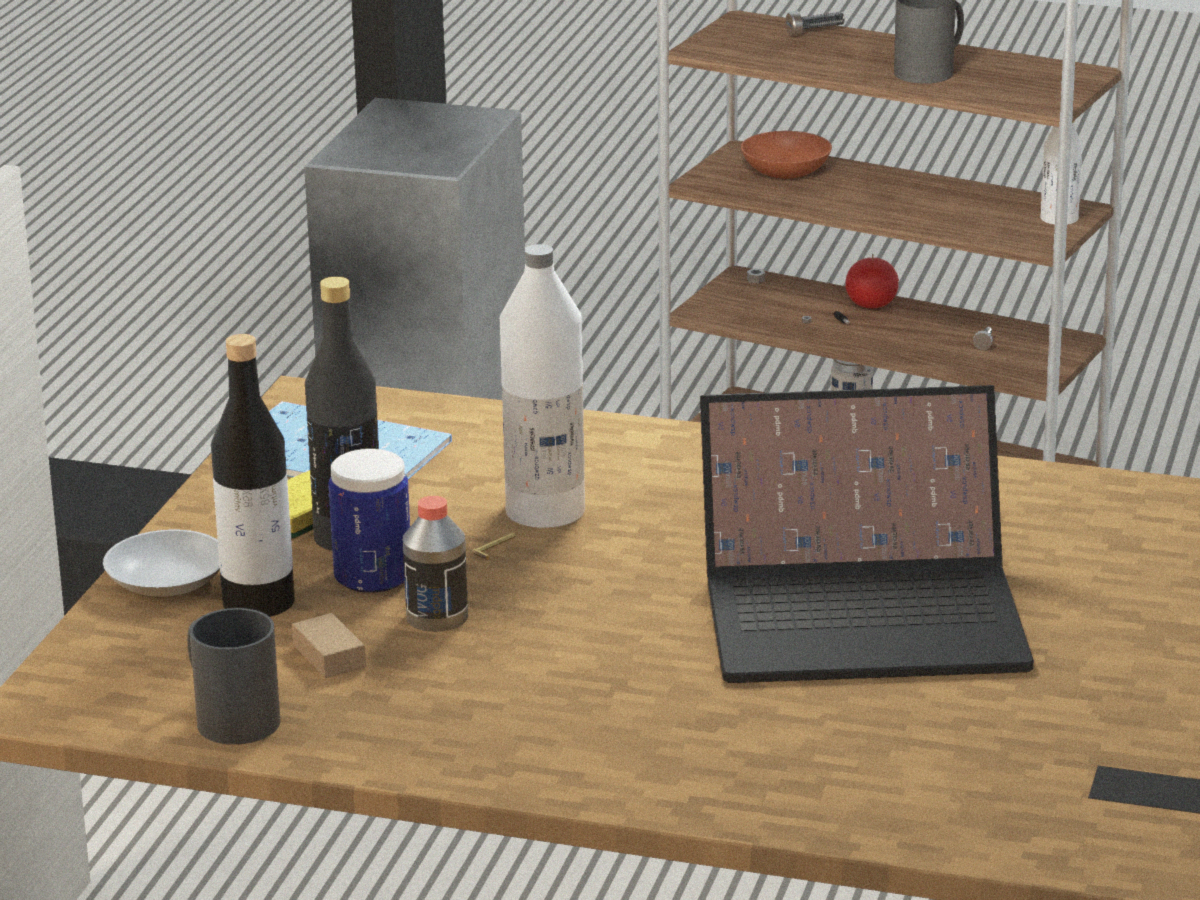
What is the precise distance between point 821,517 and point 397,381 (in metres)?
1.997

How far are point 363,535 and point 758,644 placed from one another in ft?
1.424

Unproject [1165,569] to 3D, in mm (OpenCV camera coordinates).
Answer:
(601, 127, 3484)

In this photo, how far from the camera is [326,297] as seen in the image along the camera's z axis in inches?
135.59

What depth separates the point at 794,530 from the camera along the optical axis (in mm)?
3468

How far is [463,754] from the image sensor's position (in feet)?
10.390

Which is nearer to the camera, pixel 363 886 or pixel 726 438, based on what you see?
pixel 726 438

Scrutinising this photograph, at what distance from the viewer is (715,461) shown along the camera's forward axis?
347.1cm

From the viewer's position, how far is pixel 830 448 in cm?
347.6

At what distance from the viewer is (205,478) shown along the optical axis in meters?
3.714

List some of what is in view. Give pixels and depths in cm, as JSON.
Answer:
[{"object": "box", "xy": [328, 645], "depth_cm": 331.0}]

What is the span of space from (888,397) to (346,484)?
1.909ft

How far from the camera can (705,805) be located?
10.098 feet

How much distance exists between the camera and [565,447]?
3558 millimetres

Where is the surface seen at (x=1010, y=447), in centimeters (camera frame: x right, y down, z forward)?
(63.2, -0.4, 504.6)

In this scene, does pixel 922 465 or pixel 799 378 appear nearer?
pixel 922 465

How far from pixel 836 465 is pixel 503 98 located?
378.3 centimetres

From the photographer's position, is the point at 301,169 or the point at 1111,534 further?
the point at 301,169
